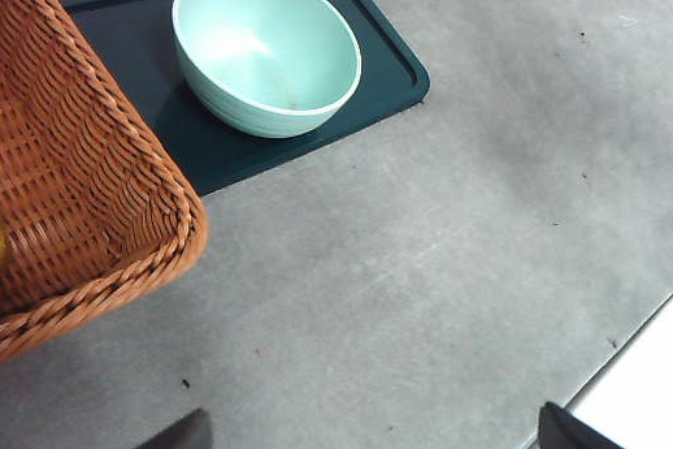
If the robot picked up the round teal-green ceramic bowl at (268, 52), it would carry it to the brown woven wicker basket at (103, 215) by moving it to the left in the frame.
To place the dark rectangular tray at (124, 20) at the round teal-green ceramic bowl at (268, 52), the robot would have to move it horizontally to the right in the image.
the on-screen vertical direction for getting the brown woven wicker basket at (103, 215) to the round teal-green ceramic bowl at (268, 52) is up
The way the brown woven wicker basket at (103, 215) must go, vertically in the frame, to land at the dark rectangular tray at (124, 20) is up.
